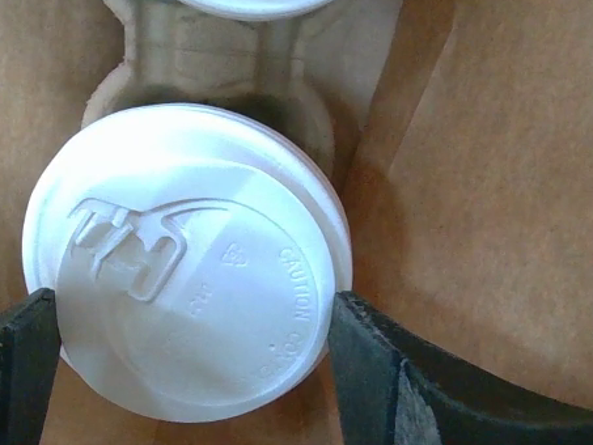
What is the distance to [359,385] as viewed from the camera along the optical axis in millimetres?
120

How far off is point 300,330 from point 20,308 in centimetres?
6.7

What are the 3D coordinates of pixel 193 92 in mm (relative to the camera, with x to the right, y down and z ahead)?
(-27, -34, 147)

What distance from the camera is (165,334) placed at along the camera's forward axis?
0.463 ft

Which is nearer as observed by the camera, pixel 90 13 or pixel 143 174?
pixel 143 174

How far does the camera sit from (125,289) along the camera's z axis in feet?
0.441

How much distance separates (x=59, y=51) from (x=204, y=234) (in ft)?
0.282

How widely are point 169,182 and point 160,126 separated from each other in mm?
13

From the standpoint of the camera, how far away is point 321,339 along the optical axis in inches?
5.69

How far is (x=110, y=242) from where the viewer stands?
0.129 metres

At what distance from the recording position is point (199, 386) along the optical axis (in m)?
0.149

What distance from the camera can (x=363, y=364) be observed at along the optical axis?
11.7 centimetres

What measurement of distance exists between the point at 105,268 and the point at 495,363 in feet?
0.302

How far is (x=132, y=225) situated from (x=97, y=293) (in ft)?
0.066

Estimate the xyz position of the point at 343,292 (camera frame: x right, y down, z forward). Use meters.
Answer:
(0.011, 0.017, 0.143)

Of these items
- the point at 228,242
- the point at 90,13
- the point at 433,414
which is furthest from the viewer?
the point at 90,13

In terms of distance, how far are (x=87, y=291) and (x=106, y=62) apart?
0.084m

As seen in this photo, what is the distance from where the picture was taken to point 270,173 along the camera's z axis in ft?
0.423

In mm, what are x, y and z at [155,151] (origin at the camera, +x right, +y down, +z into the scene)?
(-31, -16, 123)

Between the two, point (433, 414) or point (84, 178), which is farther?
point (84, 178)

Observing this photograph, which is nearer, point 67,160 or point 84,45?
point 67,160

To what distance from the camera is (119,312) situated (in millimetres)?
136

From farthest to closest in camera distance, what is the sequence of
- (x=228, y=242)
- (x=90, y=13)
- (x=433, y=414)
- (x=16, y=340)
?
(x=90, y=13), (x=228, y=242), (x=16, y=340), (x=433, y=414)
